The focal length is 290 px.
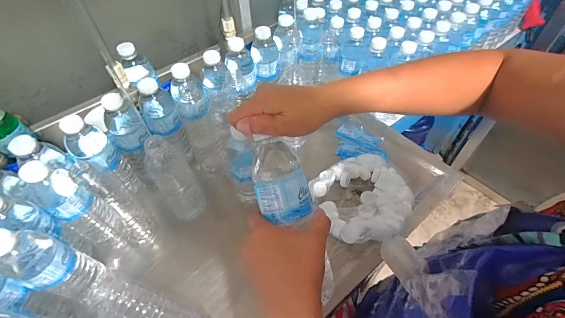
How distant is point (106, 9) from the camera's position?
767 millimetres

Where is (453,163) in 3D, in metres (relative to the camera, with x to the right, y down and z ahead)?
(0.929, 0.025, 1.590)

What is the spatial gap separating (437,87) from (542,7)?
3.553 ft

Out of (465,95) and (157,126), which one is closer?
(465,95)

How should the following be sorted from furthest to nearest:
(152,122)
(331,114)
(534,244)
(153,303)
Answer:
(152,122) > (153,303) > (331,114) > (534,244)

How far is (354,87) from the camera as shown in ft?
1.086

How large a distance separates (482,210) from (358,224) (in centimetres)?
136.0

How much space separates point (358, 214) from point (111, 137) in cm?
46.2

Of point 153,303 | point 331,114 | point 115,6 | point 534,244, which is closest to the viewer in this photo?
point 534,244

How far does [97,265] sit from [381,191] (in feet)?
1.693

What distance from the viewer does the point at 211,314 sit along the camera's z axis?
0.469 metres

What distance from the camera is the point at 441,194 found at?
589mm

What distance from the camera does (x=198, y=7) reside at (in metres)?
0.770

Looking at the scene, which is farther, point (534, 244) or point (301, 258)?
point (301, 258)

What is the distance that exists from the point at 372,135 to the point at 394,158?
0.248ft

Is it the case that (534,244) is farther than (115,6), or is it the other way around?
(115,6)

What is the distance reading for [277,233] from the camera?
301 millimetres

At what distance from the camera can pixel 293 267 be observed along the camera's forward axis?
0.283 metres

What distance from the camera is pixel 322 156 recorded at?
0.676m

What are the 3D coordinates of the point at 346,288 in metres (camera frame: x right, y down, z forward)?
(0.109, 0.218, 0.493)

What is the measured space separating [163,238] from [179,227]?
3.6cm

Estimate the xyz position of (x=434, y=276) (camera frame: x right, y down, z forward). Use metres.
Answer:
(0.123, 0.095, 0.238)

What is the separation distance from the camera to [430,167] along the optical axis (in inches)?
24.37
